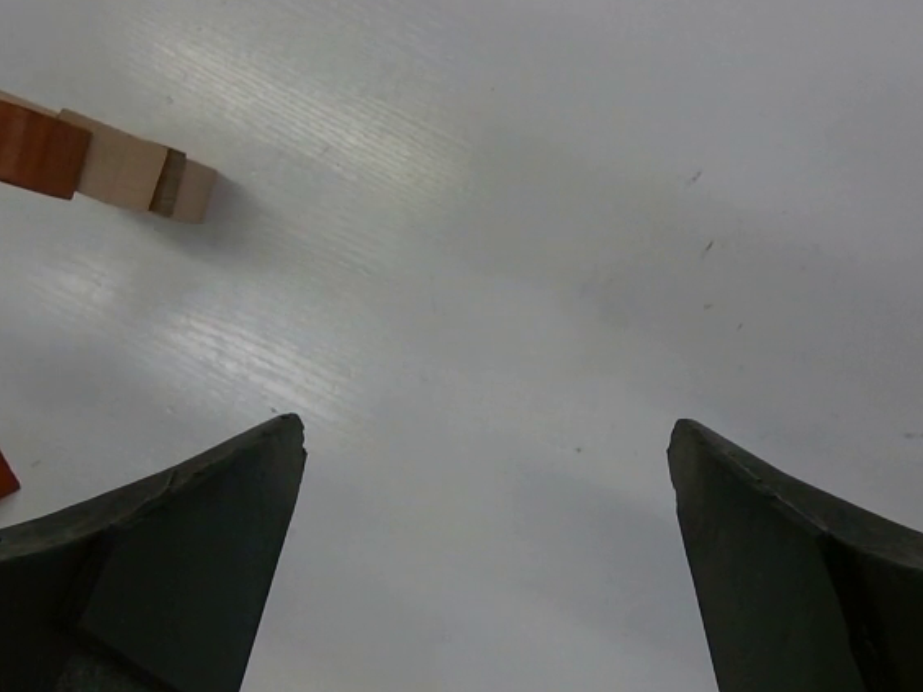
> Give me the depth of the reddish-brown block at pixel (33, 151). Answer in cm.
approx. 24.7 cm
> sideways offset the reddish-brown block at pixel (33, 151) vs gripper
Answer in cm.
left: 18.0 cm
